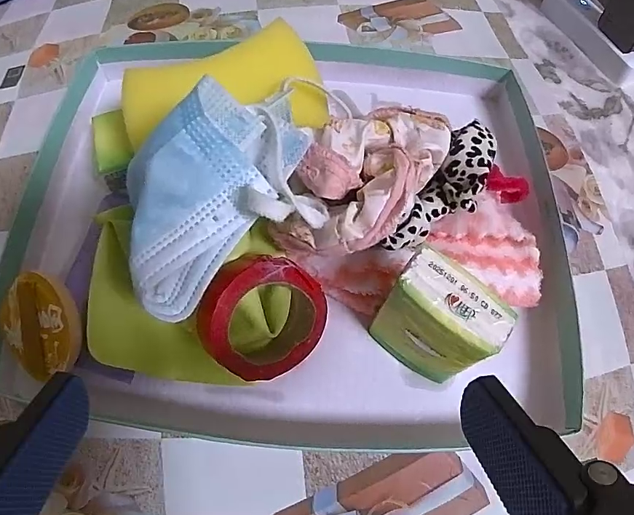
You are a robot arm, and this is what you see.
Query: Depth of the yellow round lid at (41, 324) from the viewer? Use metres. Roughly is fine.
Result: 0.17
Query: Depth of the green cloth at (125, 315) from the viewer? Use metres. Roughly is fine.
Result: 0.18
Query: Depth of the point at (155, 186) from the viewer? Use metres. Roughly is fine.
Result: 0.15
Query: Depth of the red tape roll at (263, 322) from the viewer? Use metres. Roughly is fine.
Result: 0.19
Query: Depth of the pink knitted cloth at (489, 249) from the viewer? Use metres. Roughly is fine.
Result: 0.22
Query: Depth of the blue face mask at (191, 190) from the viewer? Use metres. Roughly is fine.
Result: 0.15
